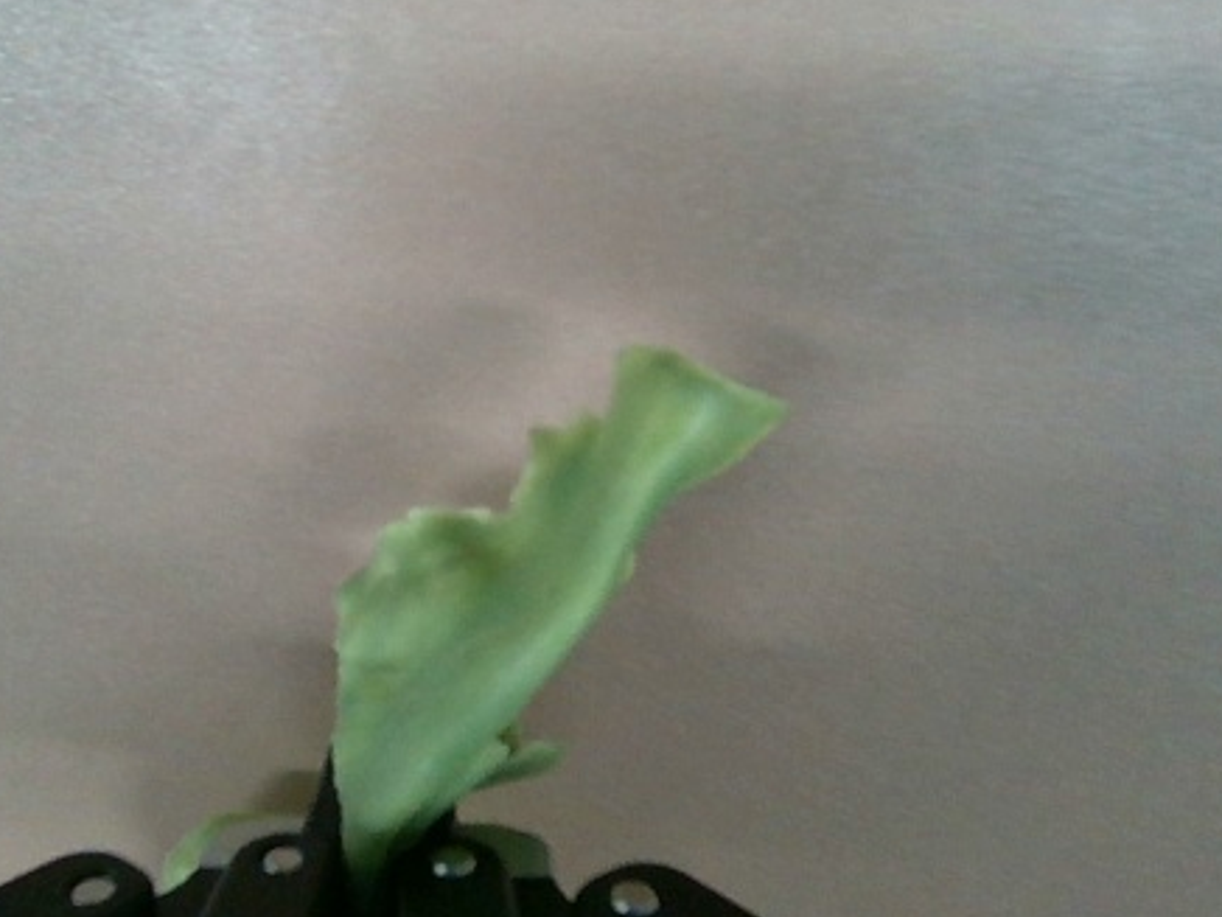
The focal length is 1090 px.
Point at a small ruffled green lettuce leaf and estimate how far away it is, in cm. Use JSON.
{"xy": [514, 598], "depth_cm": 12.7}
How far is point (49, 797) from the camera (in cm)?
18.3
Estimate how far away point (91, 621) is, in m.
0.174
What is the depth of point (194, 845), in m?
0.162
